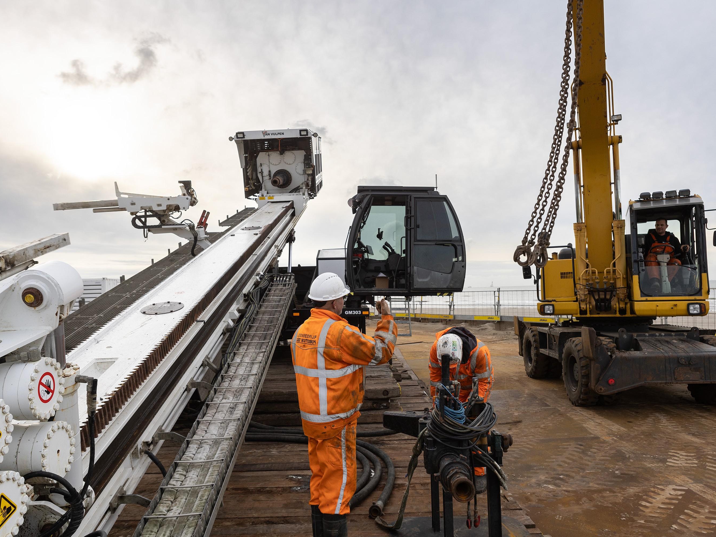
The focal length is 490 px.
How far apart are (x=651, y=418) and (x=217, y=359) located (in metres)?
6.00

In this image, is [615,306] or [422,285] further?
[615,306]

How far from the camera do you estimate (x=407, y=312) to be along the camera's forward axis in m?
23.0

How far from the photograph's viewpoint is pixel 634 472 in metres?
4.90

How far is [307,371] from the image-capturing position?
310cm

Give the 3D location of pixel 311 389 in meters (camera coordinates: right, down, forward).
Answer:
(-0.30, 0.77, 3.06)

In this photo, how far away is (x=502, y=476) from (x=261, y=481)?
213 centimetres

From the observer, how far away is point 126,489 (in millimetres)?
2751

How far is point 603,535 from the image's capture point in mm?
3713

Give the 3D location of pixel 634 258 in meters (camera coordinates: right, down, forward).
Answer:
(4.21, -0.15, 7.52)

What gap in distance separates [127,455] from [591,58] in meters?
8.38

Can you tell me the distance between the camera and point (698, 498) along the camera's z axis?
4303 mm

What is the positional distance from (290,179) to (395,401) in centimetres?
654

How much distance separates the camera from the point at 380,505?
3425 millimetres

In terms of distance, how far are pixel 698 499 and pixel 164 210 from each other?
6.32m

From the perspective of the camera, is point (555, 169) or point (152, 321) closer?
point (152, 321)

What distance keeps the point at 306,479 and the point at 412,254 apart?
3104 mm

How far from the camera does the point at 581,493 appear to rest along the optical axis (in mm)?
4446

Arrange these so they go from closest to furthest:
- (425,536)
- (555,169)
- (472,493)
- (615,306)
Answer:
(472,493) < (425,536) < (555,169) < (615,306)

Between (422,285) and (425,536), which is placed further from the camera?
(422,285)

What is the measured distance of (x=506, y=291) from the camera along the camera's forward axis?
20.0 m

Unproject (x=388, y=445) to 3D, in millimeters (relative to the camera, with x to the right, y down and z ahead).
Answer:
(300, 1753, 4810)

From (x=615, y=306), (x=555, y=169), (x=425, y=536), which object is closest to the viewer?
(x=425, y=536)
